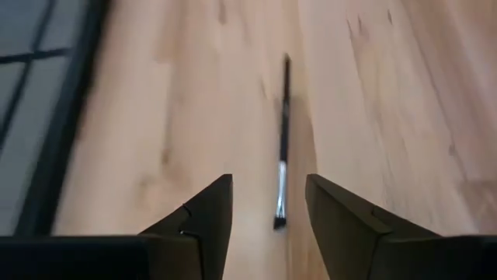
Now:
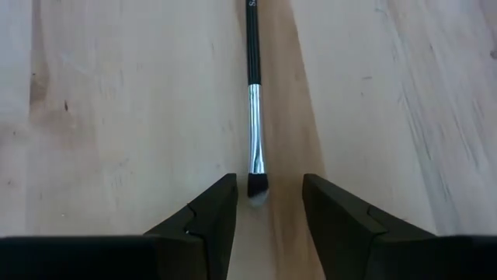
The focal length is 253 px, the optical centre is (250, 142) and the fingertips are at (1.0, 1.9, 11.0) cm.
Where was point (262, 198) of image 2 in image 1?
[281, 231]
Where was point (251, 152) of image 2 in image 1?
[278, 201]
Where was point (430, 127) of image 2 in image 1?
[399, 197]
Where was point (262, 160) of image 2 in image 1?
[284, 207]
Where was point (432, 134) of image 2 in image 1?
[400, 202]
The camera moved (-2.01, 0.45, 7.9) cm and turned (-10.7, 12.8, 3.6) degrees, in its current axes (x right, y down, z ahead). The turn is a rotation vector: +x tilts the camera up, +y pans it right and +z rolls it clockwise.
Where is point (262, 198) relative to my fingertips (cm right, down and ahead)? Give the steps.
Same point in image 1: (281, 231)
Lens distortion: small
Without the rotation = (281, 231) rotated by (10.7, -12.8, -3.6) degrees = (228, 180)
Disparity in x = 228 - 262 = -34 px
Pixels from centre = 228 - 250 = -22 px
Depth = (focal length * move right - pixels from centre * move ahead) / disparity = (253 * (-2.01) - (-22) * 7.9) / (-34) = (-508.53 - (-173.8)) / (-34) = -334.73 / (-34) = 9.8 cm
Right of the camera = (x - centre x) * depth / focal length = (262 - 250) * 9.8 / 253 = 0.5 cm
Down from the camera = (y - centre y) * depth / focal length = (198 - 142) * 9.8 / 253 = 2.2 cm
From the fingertips = (right, down, depth) - fingertips = (0.5, 2.2, 9.8) - (1.0, 1.9, 11.0) = (-0.5, 0.3, -1.2) cm
Would the fingertips close on that exact spot? yes
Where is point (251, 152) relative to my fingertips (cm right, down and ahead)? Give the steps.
Same point in image 1: (278, 201)
Lens distortion: small
Without the rotation = (278, 201) rotated by (10.7, -12.8, -3.6) degrees = (223, 152)
Disparity in x = 223 - 251 = -28 px
Pixels from centre = 223 - 250 = -27 px
Depth = (focal length * move right - pixels from centre * move ahead) / disparity = (253 * (-2.01) - (-27) * 7.9) / (-28) = (-508.53 - (-213.3)) / (-28) = -295.23 / (-28) = 10.5 cm
Right of the camera = (x - centre x) * depth / focal length = (251 - 250) * 10.5 / 253 = 0.0 cm
Down from the camera = (y - centre y) * depth / focal length = (152 - 142) * 10.5 / 253 = 0.4 cm
From the fingertips = (right, down, depth) - fingertips = (0.0, 0.4, 10.5) - (1.0, 1.9, 11.0) = (-1.0, -1.5, -0.5) cm
Would the fingertips close on that exact spot? maybe
